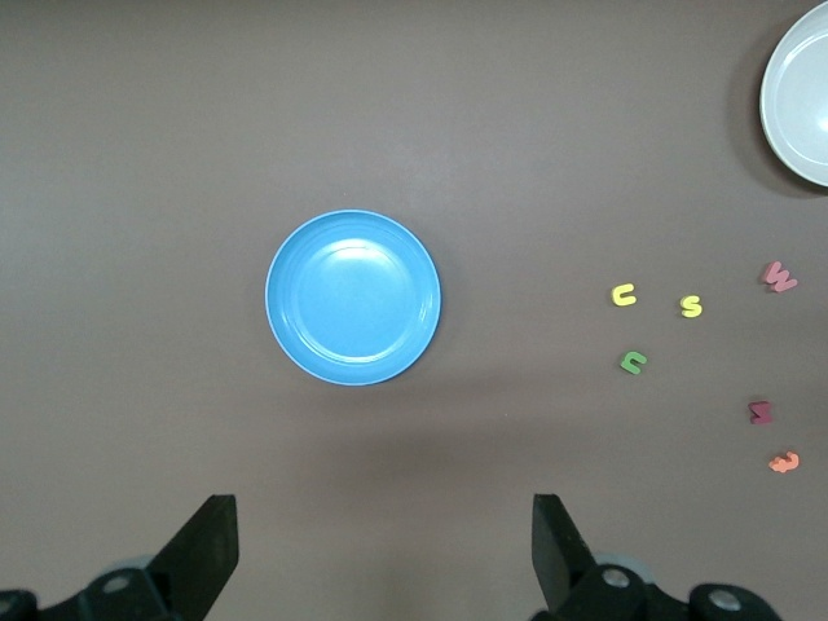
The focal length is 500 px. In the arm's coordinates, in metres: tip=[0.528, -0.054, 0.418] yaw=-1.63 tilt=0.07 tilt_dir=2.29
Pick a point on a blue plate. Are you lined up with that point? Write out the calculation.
Blue plate: pixel (352, 290)
Where the gripper would land: (426, 322)
Error right in the picture ≈ -0.085 m
Error up in the picture ≈ 0.037 m
Picture right, in the arm's axes = (cos(yaw), sin(yaw)) = (cos(-1.63), sin(-1.63)) = (-0.059, -0.998)
Picture up, in the arm's axes = (-sin(yaw), cos(yaw)) = (0.998, -0.059)
Move = error right × picture right + error up × picture up = -0.085 × (-0.059, -0.998) + 0.037 × (0.998, -0.059) = (0.042, 0.083) m
New position = tip + move = (0.528, -0.054) + (0.042, 0.083) = (0.570, 0.029) m
Distance to move = √(0.042² + 0.083²) = 0.093 m
Lined up (within 0.02 m)? 0.093 ≥ 0.02, so no
